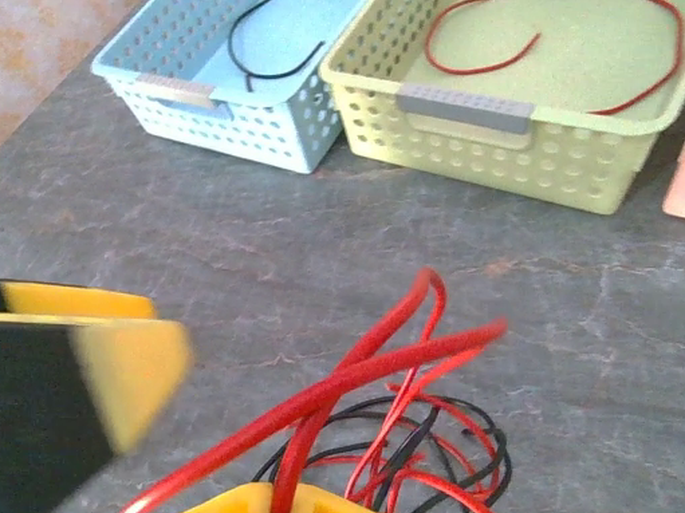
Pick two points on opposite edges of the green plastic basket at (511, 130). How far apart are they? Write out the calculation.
Physical span ~ 20.1 cm
Edge pixels: (337, 105), (682, 105)
Span in the image = 682 - 337 = 345 px
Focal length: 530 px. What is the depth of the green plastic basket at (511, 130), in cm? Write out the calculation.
Distance = focal length * physical span / span in the image = 530 * 20.1 / 345 = 30.9 cm
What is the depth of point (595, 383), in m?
0.286
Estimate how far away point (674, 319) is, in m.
0.291
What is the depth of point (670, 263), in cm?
30.7
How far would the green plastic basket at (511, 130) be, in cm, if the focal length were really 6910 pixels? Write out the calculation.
Distance = focal length * physical span / span in the image = 6910 * 20.1 / 345 = 402.6 cm
